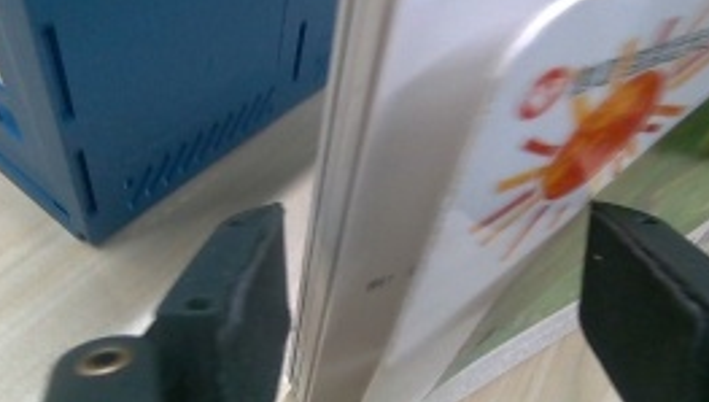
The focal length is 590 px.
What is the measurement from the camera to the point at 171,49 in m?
0.14

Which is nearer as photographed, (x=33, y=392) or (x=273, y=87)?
(x=33, y=392)

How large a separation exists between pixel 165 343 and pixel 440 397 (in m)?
0.10

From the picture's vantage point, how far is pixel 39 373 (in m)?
0.15

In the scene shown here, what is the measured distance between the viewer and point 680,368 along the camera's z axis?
6.7cm

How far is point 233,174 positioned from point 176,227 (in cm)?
2.8

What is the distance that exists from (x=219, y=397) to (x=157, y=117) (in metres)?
0.10

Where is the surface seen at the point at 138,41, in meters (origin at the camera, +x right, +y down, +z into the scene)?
(-0.048, -0.036, 0.134)

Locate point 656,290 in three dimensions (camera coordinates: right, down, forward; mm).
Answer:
(39, 12, 74)

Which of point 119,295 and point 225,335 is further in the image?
point 119,295

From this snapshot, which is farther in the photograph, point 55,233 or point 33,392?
point 55,233

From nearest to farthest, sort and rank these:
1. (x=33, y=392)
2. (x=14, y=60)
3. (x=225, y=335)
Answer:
(x=225, y=335) → (x=14, y=60) → (x=33, y=392)

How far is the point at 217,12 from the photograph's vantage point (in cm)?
15.0

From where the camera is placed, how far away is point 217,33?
0.16 meters

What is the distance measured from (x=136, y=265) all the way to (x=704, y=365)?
0.15 m

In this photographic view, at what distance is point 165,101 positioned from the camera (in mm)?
155

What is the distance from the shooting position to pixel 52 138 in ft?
0.45

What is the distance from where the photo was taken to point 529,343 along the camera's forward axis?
164mm

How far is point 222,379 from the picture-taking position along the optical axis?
0.227ft

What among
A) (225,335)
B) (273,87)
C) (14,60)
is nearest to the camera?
(225,335)

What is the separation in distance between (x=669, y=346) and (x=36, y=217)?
168mm

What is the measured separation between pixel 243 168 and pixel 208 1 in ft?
0.22

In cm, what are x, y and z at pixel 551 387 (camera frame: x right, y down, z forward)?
(5.9, 5.6, 17.1)
